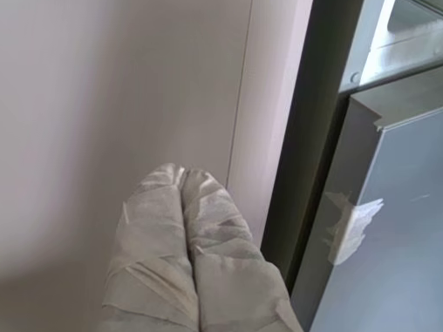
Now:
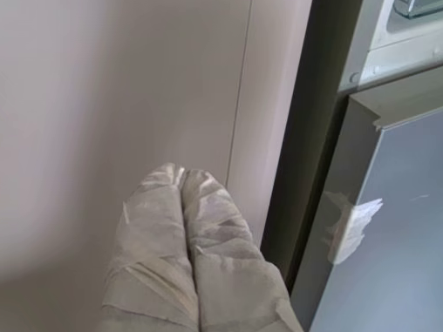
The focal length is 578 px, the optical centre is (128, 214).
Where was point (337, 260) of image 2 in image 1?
[338, 261]
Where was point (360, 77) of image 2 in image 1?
[361, 78]
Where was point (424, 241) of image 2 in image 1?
[424, 242]
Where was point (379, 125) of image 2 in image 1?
[380, 125]
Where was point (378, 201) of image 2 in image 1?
[378, 201]
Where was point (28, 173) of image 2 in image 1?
[28, 175]
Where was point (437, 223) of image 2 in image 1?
[437, 223]
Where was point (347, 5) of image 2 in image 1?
[348, 6]
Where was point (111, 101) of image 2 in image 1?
[111, 102]
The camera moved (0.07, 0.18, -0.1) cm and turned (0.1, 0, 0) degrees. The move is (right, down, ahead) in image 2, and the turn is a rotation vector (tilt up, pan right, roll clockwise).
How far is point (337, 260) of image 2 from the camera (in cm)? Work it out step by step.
Same point in image 1: (338, 261)
Lens distortion: small
Corrected for the turn = (338, 261) rotated by (-0.1, 0, 0) degrees = (338, 262)
Disparity in y = 262 - 260 = 2 px, too small to triangulate
Depth by eye ≈ 66.8 cm
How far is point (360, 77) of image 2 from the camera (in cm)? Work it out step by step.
Same point in image 1: (361, 78)
Lens distortion: small
Corrected for the turn = (361, 78) rotated by (-0.1, 0, 0) degrees = (361, 79)
Disparity in y = 79 - 77 = 2 px, too small to triangulate
Depth by eye ≈ 58.0 cm
